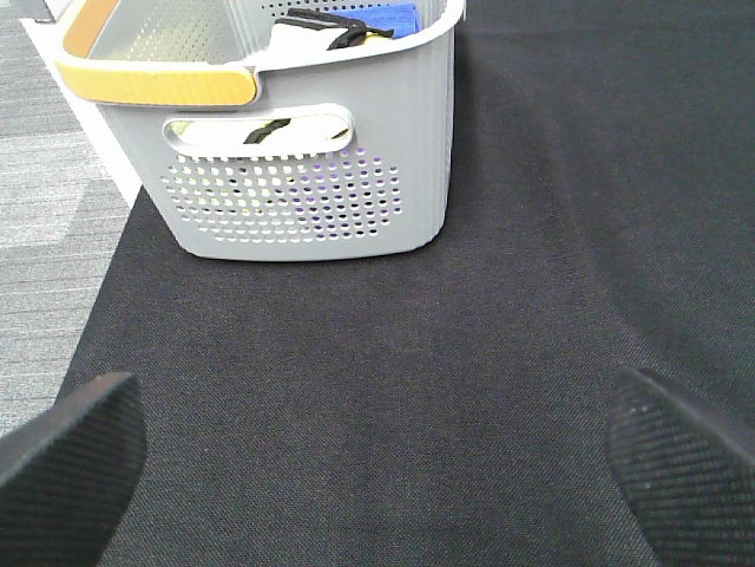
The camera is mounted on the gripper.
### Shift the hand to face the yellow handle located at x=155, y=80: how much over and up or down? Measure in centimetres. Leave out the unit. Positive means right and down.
[-12.1, -4.8]

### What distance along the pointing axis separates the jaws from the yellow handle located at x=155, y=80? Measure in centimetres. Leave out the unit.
24.5

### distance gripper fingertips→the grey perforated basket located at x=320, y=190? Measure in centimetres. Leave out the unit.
29.5

